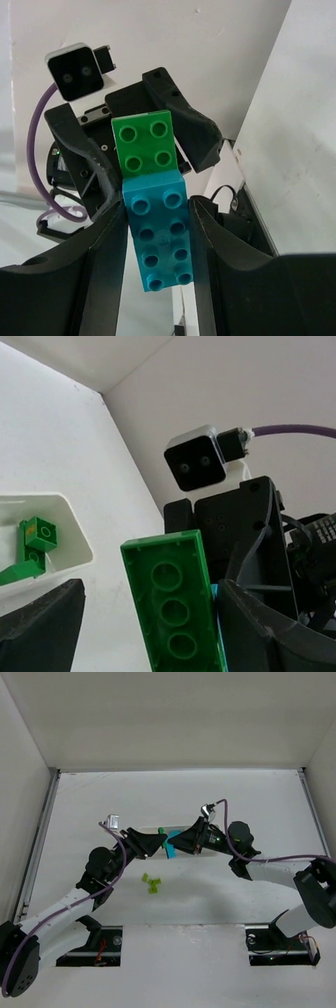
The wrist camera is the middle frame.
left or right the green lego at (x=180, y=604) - Right.
